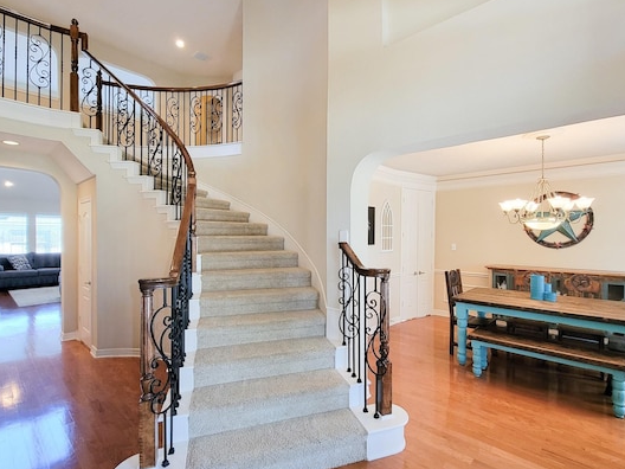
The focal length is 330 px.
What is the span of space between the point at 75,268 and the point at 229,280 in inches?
129

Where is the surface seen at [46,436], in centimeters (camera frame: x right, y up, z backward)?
(-204, -155, -268)

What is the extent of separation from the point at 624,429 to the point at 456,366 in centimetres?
156

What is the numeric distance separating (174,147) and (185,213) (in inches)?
90.6

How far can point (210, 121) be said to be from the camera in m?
6.99

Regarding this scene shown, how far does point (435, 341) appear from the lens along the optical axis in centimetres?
488

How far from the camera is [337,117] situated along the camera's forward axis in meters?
3.27

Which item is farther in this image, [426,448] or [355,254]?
[355,254]

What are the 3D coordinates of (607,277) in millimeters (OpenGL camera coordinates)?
(4108, -598, -4455)

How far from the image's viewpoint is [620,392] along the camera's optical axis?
277 cm

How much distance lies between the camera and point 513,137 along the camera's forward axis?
3789mm

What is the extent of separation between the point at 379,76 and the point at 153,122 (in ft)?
13.6

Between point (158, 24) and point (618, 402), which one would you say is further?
point (158, 24)

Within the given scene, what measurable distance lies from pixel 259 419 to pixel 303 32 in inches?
154

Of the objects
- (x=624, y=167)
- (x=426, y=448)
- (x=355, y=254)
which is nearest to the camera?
(x=426, y=448)

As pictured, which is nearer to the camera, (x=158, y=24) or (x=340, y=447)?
(x=340, y=447)

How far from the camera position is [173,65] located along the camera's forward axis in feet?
23.1

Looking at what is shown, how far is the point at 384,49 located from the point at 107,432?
13.1 feet

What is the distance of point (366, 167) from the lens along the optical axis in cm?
328

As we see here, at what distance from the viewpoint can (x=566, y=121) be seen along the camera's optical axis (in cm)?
217

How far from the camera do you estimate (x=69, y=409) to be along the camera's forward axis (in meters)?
3.11

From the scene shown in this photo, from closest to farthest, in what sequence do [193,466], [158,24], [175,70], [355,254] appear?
1. [193,466]
2. [355,254]
3. [158,24]
4. [175,70]

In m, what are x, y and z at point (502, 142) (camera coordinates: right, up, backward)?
(2.34, 1.13, -3.98)
